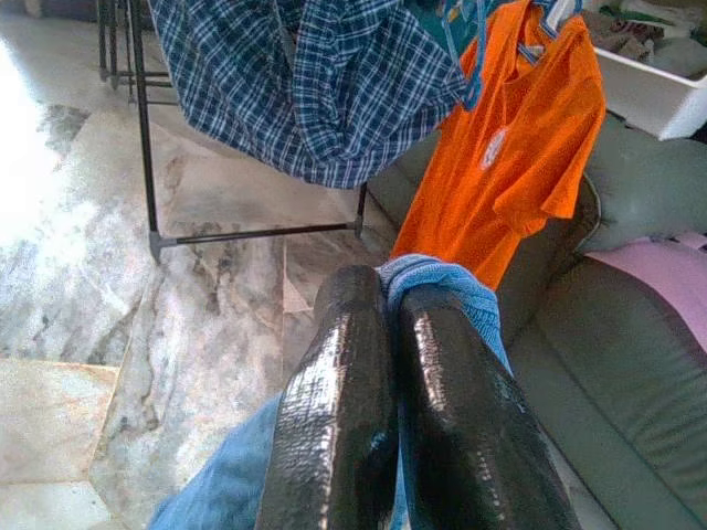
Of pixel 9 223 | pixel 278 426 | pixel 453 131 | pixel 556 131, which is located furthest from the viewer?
pixel 9 223

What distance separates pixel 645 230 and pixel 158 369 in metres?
0.914

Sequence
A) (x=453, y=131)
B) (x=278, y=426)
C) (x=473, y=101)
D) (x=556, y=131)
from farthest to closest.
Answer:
(x=453, y=131) → (x=556, y=131) → (x=473, y=101) → (x=278, y=426)

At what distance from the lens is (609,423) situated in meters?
0.800

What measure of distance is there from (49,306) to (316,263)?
0.571 meters

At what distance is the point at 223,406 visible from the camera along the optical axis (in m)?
0.812

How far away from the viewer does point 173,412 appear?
780mm

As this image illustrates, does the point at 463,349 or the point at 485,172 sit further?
the point at 485,172

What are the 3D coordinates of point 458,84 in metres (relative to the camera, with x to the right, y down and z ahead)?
(0.102, -0.179, 0.448)

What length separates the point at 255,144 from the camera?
501mm

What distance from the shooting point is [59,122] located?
121.6 centimetres

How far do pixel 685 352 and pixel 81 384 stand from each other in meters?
0.975

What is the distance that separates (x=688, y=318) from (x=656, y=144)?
0.381 meters

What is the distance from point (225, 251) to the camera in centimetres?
107.8

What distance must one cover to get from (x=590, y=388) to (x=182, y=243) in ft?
2.935

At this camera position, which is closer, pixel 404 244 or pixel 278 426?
pixel 278 426

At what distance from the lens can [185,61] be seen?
1.629 feet

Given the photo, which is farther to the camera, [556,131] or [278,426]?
[556,131]

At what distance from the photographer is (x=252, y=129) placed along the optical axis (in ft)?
1.593

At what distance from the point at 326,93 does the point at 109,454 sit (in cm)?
65.1

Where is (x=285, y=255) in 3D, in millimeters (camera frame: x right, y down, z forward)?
(-179, -19, 1128)

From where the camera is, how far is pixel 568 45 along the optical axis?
0.564 meters

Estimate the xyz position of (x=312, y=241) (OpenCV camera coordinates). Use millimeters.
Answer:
(-120, -58, 1196)
